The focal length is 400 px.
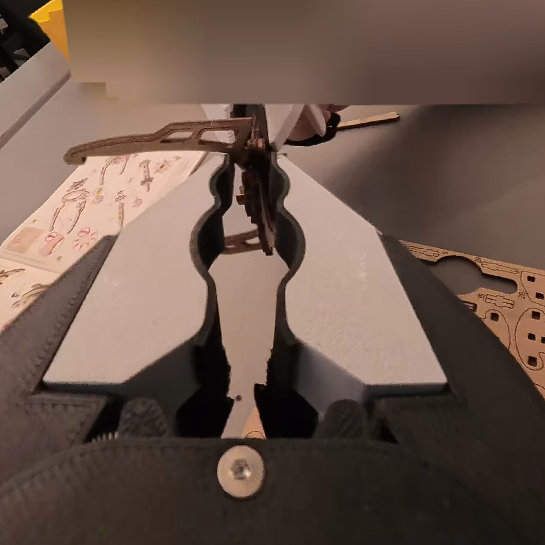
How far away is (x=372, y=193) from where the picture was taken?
10.95 inches

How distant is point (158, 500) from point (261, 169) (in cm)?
10.7

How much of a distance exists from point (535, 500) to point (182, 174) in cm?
32.9

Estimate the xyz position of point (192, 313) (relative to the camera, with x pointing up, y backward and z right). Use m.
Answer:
(-0.007, -0.078, -0.015)

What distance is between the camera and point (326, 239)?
9.5 cm

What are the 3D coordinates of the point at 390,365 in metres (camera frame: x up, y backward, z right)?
(-0.014, -0.072, 0.019)

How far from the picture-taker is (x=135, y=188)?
1.145ft

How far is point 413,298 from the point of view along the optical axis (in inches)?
3.25

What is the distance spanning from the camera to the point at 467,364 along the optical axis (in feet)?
0.238

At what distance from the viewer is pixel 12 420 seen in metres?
0.063

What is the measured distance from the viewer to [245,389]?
0.224m

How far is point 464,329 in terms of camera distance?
0.255 ft

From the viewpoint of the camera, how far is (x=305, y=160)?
0.315 m

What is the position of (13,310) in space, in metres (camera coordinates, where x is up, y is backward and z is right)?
(-0.022, -0.274, -0.177)
